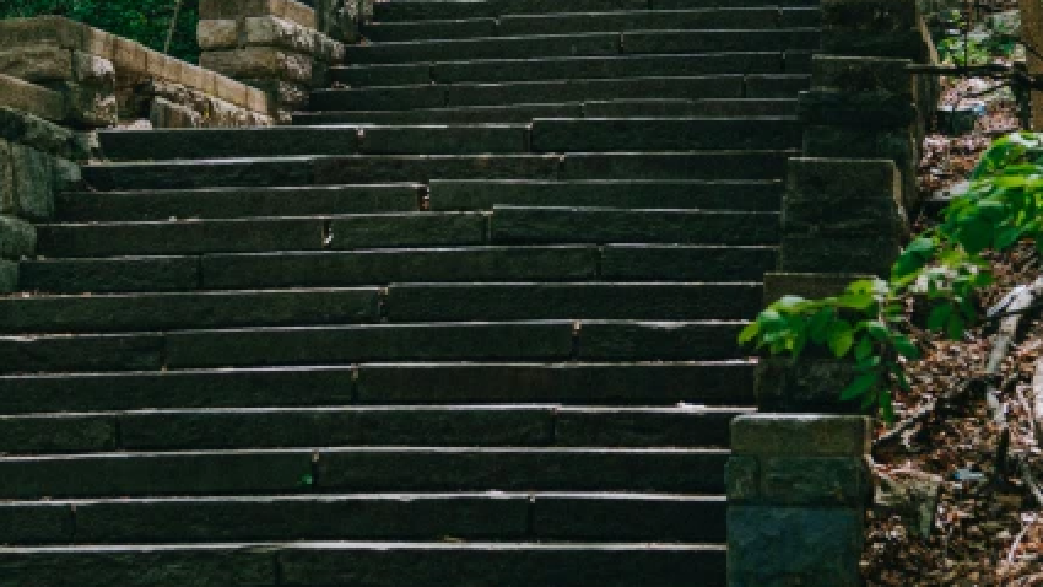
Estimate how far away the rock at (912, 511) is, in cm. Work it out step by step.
Opposite edges: (921, 472), (921, 542)
True size: about 24.9 cm
Size in pixels = 542 - 472 = 70 px
Focal length: about 2200 px
Distance = focal length * true size / size in pixels = 2200 * 24.9 / 70 = 782.6 cm
